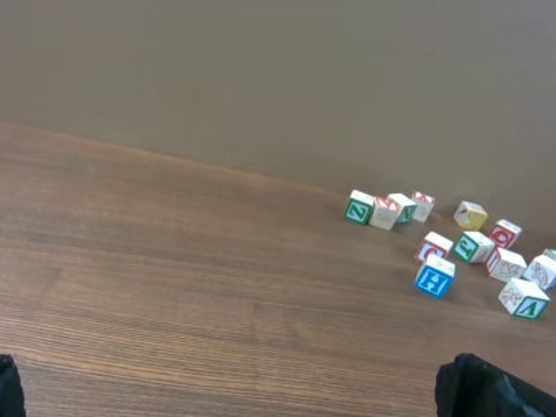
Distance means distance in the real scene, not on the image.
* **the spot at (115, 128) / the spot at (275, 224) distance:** 25.6 centimeters.
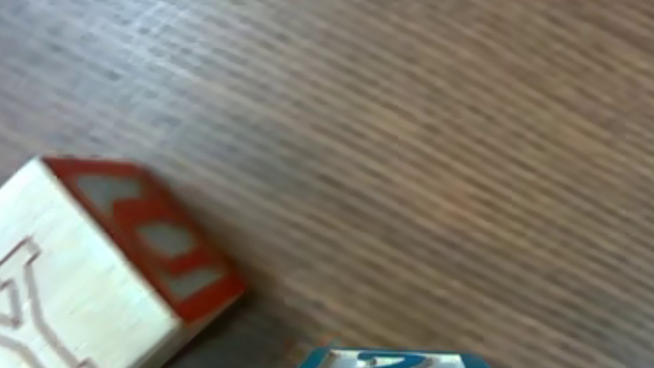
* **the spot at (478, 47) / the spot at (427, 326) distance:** 4.9 centimeters.
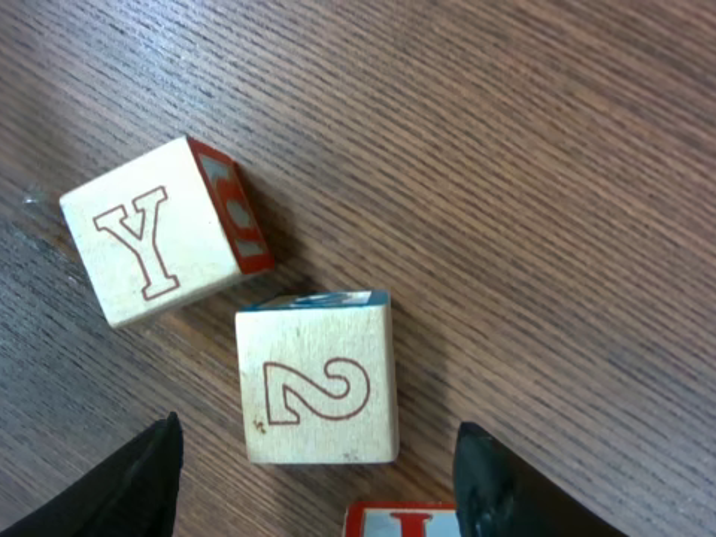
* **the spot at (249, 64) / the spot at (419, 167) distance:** 4.9 centimeters.
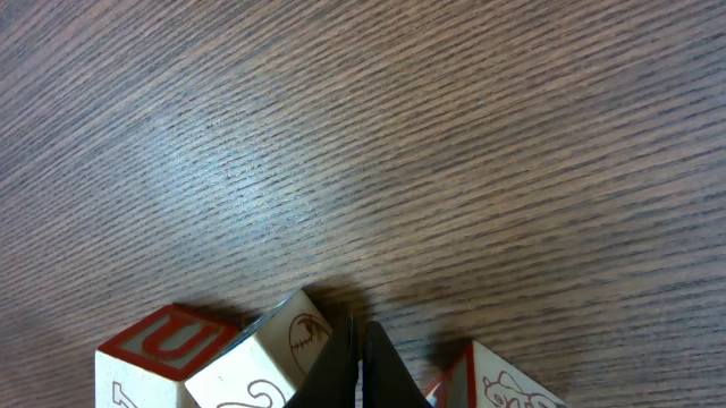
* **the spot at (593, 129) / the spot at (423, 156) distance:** 4.1 centimeters.
